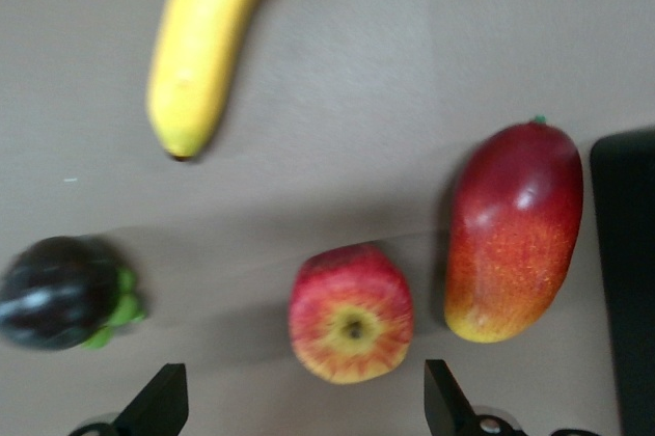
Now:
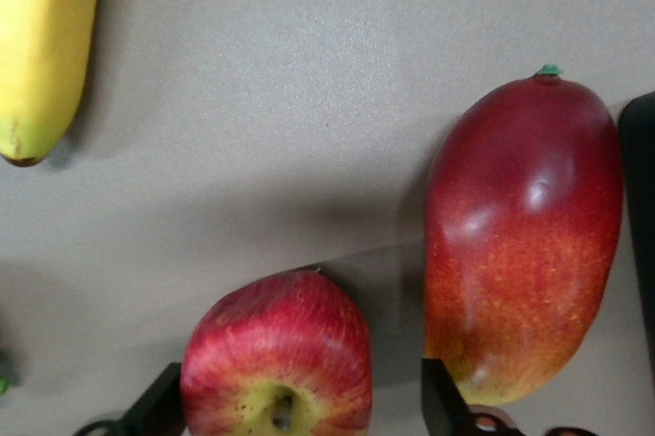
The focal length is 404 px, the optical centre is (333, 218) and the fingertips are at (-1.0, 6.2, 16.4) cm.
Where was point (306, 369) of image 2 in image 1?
[375, 299]
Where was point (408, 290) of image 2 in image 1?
[431, 263]
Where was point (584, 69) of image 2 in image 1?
[568, 114]
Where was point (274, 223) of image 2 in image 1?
[342, 212]
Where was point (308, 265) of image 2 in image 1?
[364, 242]
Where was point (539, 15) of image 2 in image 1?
[538, 74]
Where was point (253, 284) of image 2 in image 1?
[329, 252]
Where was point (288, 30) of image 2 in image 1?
[362, 77]
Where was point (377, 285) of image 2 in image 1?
[410, 259]
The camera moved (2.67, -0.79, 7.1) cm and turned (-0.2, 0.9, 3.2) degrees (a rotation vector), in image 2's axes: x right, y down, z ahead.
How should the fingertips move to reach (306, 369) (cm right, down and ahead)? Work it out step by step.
Match in image 1: (375, 299)
Lens distortion: small
With the camera's turn undone = (375, 299) rotated by (0.2, -0.9, -3.2) degrees = (373, 295)
Disparity in y = 295 - 369 = -74 px
Pixels from centre = 295 - 218 = 77 px
Depth = (focal length · move down - pixels from centre · move ahead) / disparity = (404 · (-0.79) - 77 · 7.1) / (-74) = (-319.16 - 546.7) / (-74) = -865.86 / (-74) = 11.7 cm
Right of the camera = (x - centre x) · depth / focal length = (306 - 333) · 11.7 / 404 = -0.8 cm
Down from the camera = (y - centre y) · depth / focal length = (369 - 218) · 11.7 / 404 = 4.4 cm
Offset = (right, down, depth) - fingertips = (-0.8, 4.4, 11.7) - (-1.0, 6.2, 16.4) = (0.2, -1.8, -4.7) cm
Between the fingers? no
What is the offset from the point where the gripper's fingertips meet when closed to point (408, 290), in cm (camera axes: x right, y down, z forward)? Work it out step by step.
Match in image 1: (431, 263)
Lens distortion: small
With the camera's turn undone = (431, 263) rotated by (0.2, -0.9, -3.2) degrees = (427, 256)
Disparity in y = 256 - 290 = -34 px
Pixels from centre = 256 - 218 = 38 px
Depth = (focal length · move down - pixels from centre · move ahead) / disparity = (404 · (-0.79) - 38 · 7.1) / (-34) = (-319.16 - 269.8) / (-34) = -588.96 / (-34) = 17.3 cm
Right of the camera = (x - centre x) · depth / focal length = (408 - 333) · 17.3 / 404 = 3.2 cm
Down from the camera = (y - centre y) · depth / focal length = (290 - 218) · 17.3 / 404 = 3.1 cm
Offset = (right, down, depth) - fingertips = (3.2, 3.1, 17.3) - (-1.0, 6.2, 16.4) = (4.2, -3.1, 0.9) cm
Between the fingers? no
